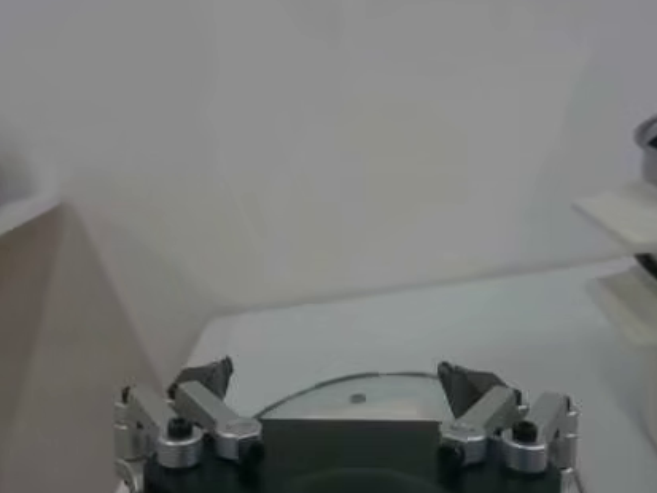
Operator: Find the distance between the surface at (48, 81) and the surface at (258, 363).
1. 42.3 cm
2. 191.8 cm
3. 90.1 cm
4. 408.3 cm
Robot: 1. 42.3 cm
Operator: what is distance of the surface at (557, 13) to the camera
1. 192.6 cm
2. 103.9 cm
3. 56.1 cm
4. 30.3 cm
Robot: 3. 56.1 cm
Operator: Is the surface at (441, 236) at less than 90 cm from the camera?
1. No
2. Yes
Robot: 2. Yes
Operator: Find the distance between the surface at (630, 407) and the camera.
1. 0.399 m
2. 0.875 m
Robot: 1. 0.399 m
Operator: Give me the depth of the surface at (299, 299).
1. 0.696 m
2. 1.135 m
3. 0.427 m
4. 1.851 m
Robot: 1. 0.696 m
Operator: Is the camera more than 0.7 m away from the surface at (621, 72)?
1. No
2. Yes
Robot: 1. No
